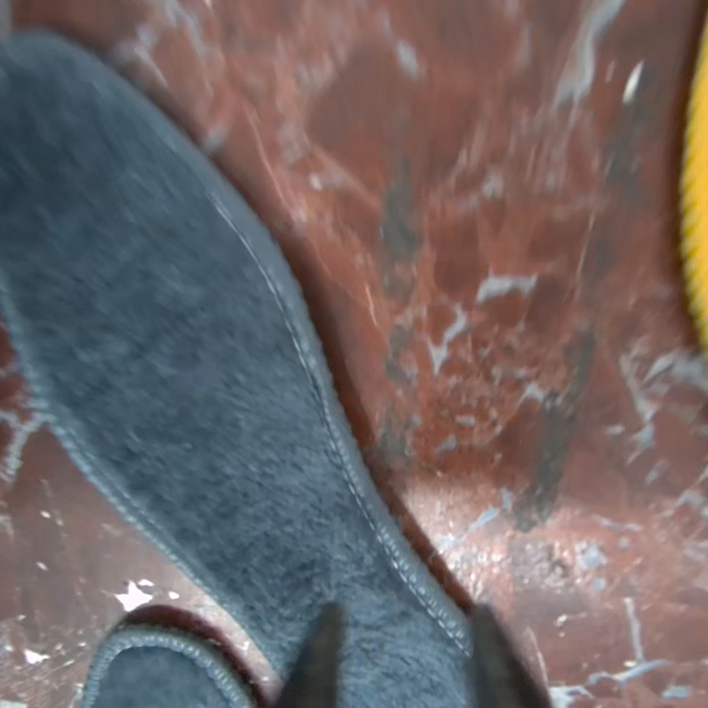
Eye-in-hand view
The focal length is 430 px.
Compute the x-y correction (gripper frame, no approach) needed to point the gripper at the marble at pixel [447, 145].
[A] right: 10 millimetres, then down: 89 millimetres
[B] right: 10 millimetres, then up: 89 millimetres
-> [B]
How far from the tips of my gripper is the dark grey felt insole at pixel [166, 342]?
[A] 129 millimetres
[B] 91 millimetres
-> [B]
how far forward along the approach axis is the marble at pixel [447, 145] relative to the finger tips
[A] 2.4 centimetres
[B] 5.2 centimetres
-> [B]
